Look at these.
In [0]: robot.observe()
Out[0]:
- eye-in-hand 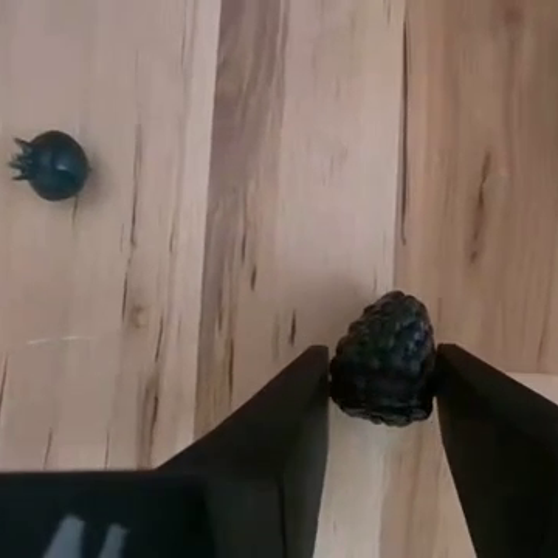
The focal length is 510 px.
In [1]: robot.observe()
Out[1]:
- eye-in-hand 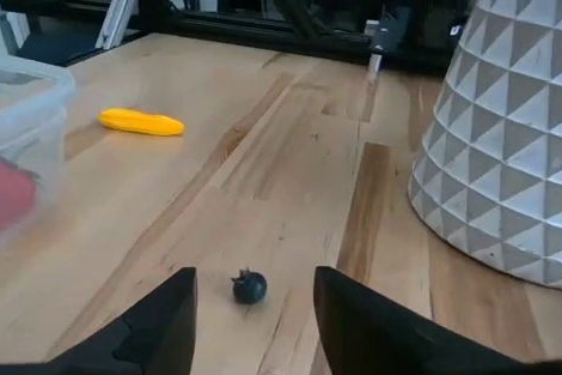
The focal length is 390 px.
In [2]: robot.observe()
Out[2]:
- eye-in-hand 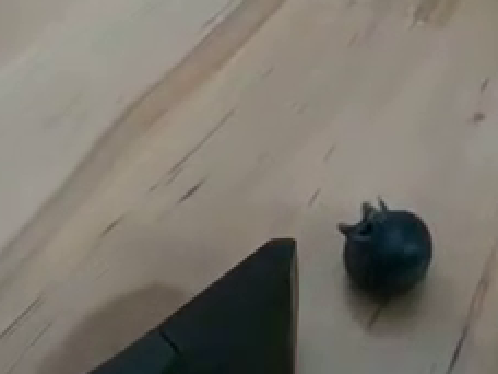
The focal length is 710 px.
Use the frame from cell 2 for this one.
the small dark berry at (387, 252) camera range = 4.5 inches
